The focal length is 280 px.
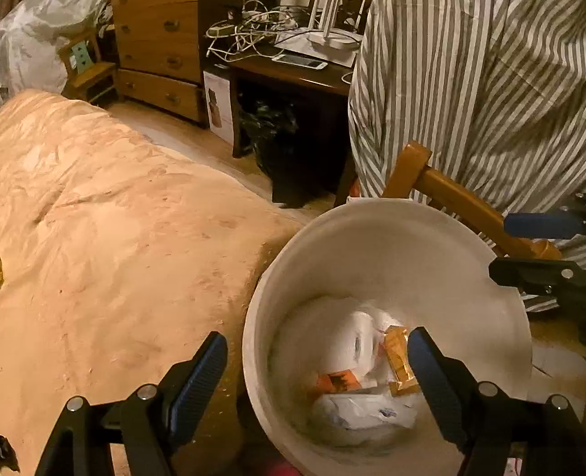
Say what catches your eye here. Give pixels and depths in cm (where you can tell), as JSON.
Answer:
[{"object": "dresser", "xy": [157, 37]}, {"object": "white bin", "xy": [483, 261], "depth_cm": 25.0}, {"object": "tan bed", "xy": [103, 246], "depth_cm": 22.8}]

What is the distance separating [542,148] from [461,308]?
54.3 centimetres

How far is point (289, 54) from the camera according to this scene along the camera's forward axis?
780mm

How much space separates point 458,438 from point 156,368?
0.20 meters

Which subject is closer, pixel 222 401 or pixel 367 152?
pixel 222 401

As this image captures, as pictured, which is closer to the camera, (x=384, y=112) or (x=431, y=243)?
(x=431, y=243)

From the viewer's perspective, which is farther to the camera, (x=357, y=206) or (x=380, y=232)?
(x=380, y=232)

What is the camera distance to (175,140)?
1.19m

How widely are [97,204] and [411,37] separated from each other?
0.65 meters

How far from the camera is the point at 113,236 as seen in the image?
9.24 inches

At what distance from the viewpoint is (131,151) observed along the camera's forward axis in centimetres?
29.9

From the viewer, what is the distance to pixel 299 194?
95.0 cm

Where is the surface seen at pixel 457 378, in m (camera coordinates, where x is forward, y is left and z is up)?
(0.072, -0.055, -0.046)

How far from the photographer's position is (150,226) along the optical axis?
9.61 inches

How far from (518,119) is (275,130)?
27.26 inches

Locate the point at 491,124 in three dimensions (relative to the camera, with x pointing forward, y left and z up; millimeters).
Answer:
(497, -461, 289)

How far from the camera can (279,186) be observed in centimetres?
93.8

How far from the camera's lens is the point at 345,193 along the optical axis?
834 mm
